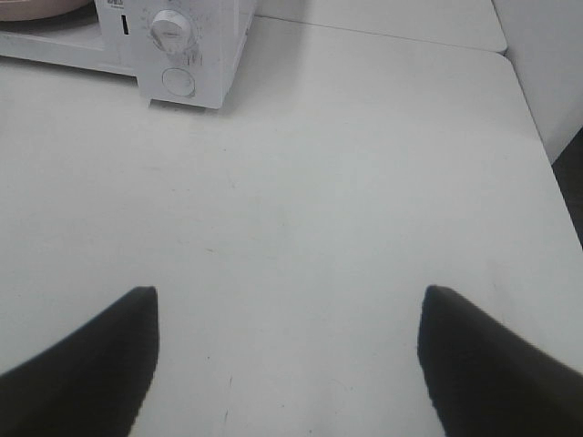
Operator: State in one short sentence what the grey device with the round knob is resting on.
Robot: The grey device is on a white table.
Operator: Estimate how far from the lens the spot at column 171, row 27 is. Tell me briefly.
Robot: Roughly 0.427m.
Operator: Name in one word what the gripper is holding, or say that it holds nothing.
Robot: Nothing
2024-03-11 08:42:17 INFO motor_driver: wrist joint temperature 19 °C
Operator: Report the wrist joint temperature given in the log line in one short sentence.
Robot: The wrist joint temperature is 19 °C.
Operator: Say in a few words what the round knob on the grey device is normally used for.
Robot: Adjusting a setting by turning
